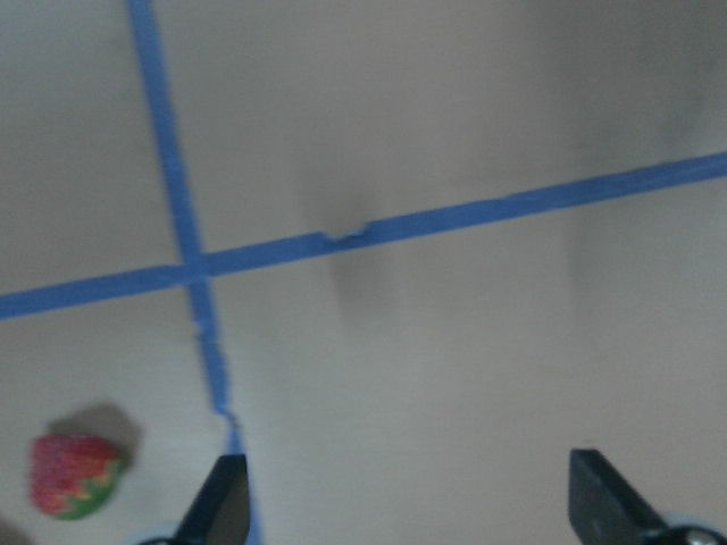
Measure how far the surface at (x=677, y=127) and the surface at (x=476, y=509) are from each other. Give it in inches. approx. 7 in
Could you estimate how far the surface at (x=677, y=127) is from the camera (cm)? approx. 21 cm
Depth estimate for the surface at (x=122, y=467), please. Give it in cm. approx. 22 cm
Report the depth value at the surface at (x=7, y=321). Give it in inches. approx. 8 in
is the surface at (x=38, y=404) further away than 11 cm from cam yep
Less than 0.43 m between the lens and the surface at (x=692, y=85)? yep
